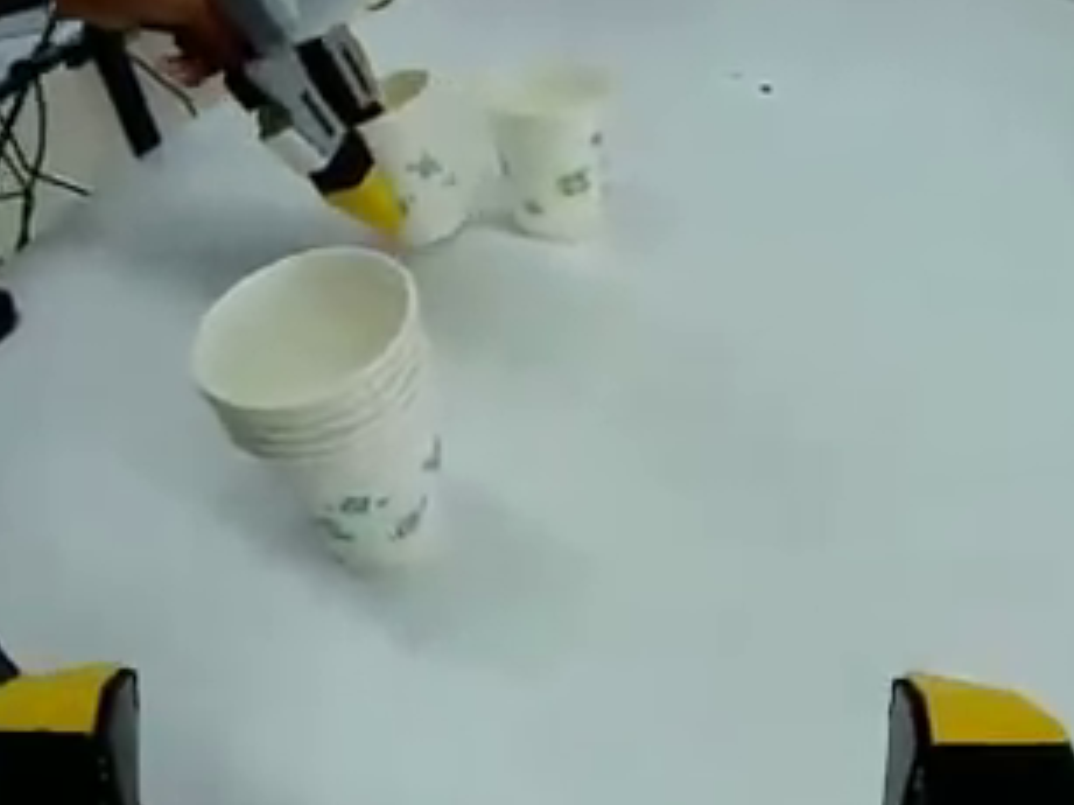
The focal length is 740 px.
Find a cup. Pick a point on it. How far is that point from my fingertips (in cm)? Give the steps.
Where the fingertips would meet: pixel (571, 619), depth ~ 12.8 cm
Cup: pixel (547, 113), depth ~ 36.4 cm
Ahead = object depth - fingertip depth = 36.4 - 12.8 = 23.6 cm
Right of the fingertips ~ 0.7 cm
Down from the fingertips ~ -15.9 cm
Distance = sqrt(ahead**2 + right**2 + down**2) = sqrt(23.6**2 + 0.7**2 + (-15.9)**2) = 28.5 cm
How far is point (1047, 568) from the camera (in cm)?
21.7
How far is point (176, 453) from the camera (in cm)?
33.2
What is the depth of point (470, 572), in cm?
26.5
